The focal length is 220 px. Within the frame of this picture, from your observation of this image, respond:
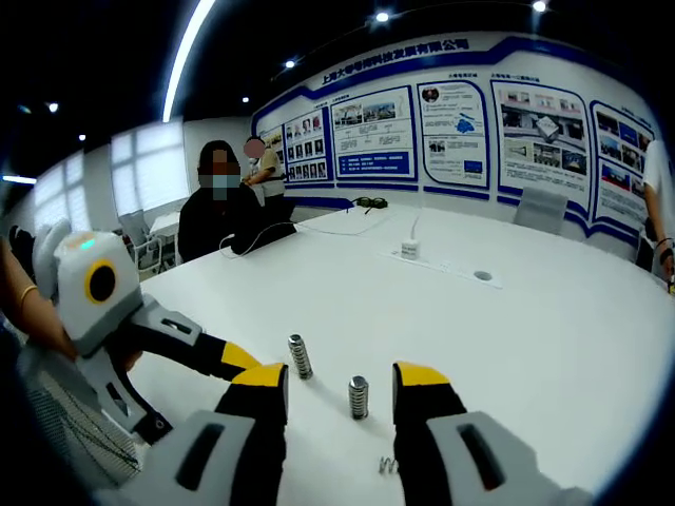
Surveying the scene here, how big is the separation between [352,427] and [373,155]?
263.0 centimetres

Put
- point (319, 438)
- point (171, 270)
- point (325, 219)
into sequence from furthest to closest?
point (325, 219) → point (171, 270) → point (319, 438)

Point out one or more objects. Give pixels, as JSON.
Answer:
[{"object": "small loose spring", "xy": [387, 463]}]

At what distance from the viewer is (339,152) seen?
2.690 meters

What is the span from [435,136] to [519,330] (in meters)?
2.137

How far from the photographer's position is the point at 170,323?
0.130m

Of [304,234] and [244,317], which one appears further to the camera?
[304,234]

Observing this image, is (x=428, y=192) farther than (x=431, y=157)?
Yes

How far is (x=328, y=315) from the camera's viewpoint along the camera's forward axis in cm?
32.2

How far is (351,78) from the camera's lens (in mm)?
2064

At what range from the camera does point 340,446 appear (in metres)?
0.141

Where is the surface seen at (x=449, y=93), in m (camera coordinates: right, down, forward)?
(1.021, -1.578, 1.458)

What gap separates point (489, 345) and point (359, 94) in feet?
9.275

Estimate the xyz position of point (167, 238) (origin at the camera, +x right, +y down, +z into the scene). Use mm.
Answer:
(-1790, -225, 1761)

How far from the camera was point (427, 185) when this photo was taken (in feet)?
6.786

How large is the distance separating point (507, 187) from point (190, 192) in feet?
16.170

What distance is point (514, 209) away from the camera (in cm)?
150.7

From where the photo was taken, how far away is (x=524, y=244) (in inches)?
20.68
